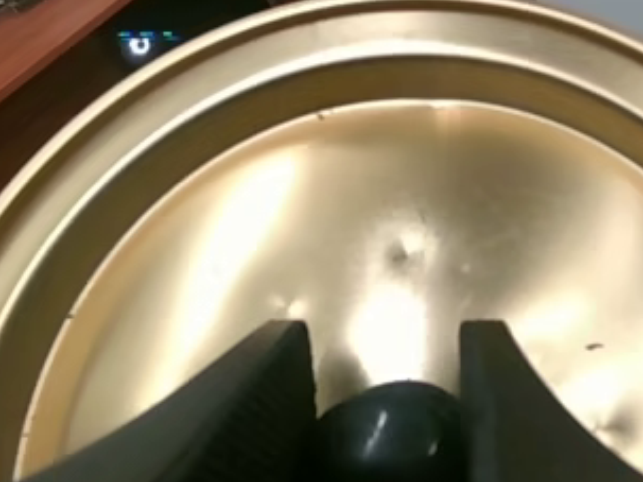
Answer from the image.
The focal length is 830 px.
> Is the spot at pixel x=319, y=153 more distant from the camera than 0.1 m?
yes
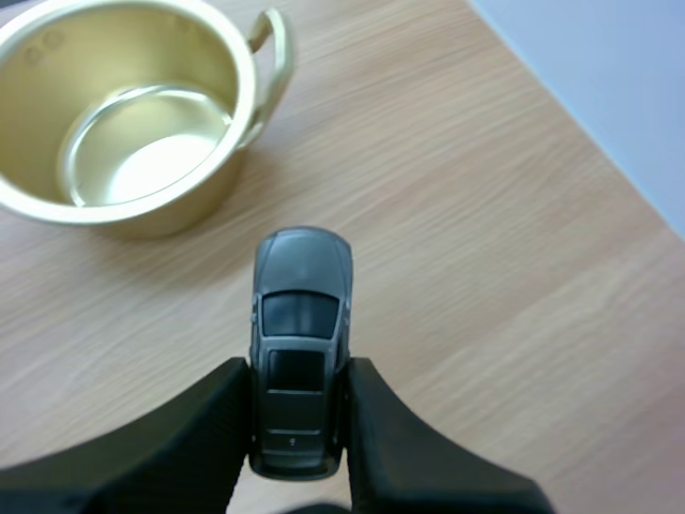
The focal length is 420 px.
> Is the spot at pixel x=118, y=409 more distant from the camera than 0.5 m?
no
